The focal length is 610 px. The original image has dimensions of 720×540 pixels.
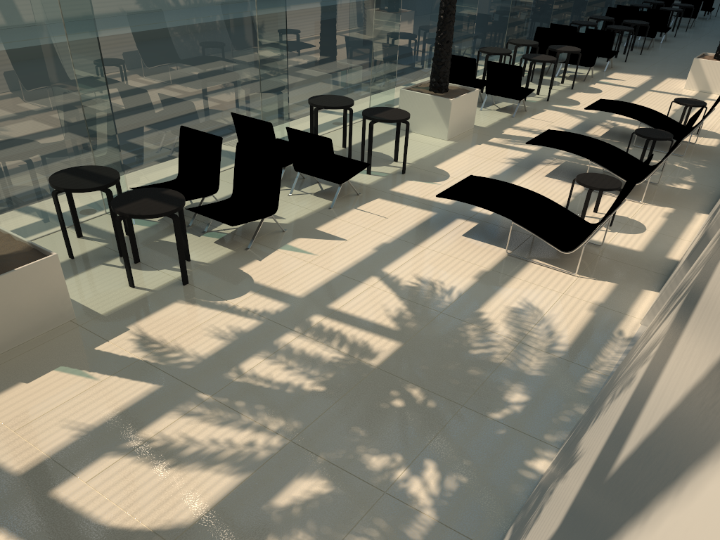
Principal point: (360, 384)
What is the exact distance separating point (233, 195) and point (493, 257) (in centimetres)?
314

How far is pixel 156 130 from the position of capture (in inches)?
298

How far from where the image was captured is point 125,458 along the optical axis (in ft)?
14.0

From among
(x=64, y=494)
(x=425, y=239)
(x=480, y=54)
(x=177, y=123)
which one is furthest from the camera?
(x=480, y=54)

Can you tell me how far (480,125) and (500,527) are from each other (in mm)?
9190

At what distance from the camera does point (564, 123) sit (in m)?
11.4

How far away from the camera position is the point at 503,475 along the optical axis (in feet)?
14.1

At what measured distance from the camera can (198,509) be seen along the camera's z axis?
394 centimetres

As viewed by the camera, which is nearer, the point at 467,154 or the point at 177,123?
the point at 177,123

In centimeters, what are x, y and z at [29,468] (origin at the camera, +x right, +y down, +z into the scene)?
(-224, 57, 415)

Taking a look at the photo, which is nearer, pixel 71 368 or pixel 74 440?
pixel 74 440

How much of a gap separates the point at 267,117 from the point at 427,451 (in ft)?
21.3

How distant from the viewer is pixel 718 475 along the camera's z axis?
0.58 meters

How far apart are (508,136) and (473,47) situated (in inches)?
160

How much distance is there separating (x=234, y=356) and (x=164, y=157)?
3.95m

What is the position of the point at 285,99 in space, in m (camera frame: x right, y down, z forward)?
(-1.05, -3.97, 8.56)

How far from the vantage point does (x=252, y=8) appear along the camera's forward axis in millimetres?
8053

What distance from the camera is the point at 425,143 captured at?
10118 millimetres

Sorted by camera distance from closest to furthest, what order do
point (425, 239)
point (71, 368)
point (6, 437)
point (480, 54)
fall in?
1. point (6, 437)
2. point (71, 368)
3. point (425, 239)
4. point (480, 54)

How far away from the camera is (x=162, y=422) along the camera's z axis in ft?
15.0

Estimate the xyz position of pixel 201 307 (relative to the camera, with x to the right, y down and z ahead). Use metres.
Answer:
(-1.51, -0.73, 5.85)

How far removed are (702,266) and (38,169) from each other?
6500 millimetres
